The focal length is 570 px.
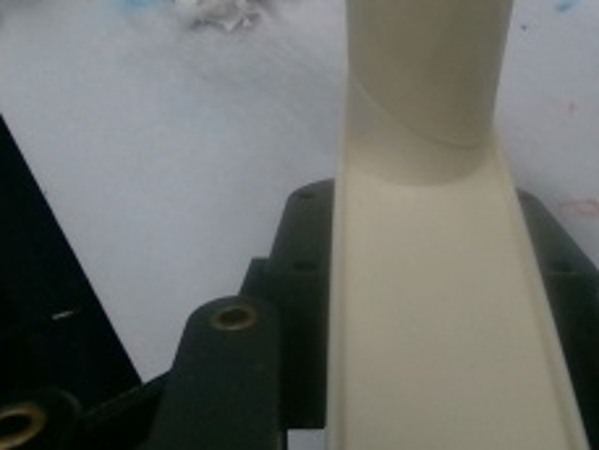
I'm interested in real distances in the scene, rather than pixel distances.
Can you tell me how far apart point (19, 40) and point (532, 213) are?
12.04 inches

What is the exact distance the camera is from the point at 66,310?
0.28 metres

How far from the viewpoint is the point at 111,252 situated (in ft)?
0.75

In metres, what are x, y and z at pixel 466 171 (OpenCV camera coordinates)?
(0.028, -0.009, 0.091)

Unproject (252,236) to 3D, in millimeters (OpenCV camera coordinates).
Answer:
(-17, 4, 215)

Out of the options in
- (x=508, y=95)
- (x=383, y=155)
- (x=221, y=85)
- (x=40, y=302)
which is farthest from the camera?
(x=40, y=302)

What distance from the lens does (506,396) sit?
6.6 cm

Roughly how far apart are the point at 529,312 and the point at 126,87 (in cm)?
24.2

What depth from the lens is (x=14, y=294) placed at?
0.29 metres

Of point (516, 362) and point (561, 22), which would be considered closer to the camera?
point (516, 362)

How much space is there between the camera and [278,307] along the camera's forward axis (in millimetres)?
82

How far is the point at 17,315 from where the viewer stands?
281 mm

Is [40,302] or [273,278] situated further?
[40,302]

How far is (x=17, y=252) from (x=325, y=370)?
0.27 m

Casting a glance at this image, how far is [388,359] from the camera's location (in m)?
0.07

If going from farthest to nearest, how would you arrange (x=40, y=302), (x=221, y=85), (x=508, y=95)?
(x=40, y=302) → (x=221, y=85) → (x=508, y=95)

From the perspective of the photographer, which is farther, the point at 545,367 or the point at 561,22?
the point at 561,22

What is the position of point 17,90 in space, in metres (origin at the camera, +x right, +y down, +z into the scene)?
(-0.137, -0.067, 0.293)

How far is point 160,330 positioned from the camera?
0.20m

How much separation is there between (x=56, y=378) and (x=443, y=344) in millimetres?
231

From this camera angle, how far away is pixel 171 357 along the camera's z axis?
0.20 meters

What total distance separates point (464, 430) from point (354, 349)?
17mm

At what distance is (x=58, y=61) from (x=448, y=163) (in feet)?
0.86
